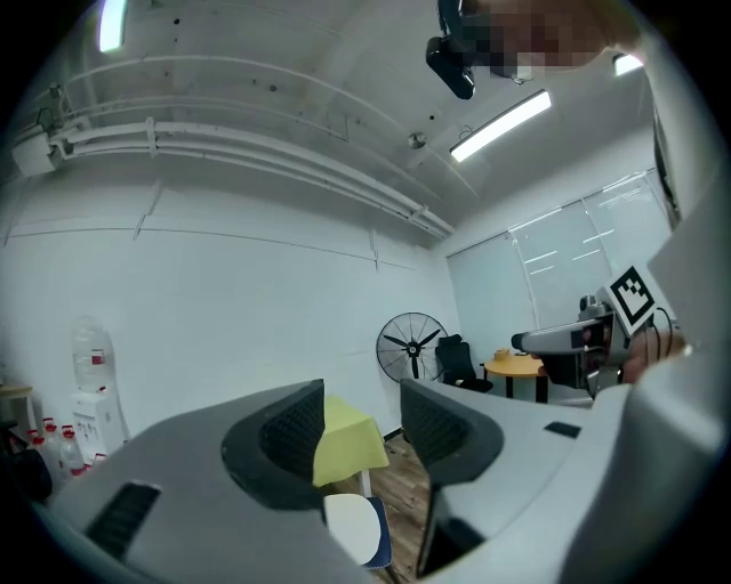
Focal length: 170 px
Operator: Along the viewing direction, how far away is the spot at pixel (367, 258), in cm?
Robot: ~213.2 cm
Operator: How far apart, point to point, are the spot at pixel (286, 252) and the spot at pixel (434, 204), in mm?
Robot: ~2900 mm
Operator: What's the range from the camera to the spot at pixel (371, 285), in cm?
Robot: ~205.5 cm
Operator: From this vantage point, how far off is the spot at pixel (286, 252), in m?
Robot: ~1.548 m
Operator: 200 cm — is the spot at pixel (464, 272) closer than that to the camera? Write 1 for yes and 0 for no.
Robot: 0
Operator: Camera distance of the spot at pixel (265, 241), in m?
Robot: ~1.453 m
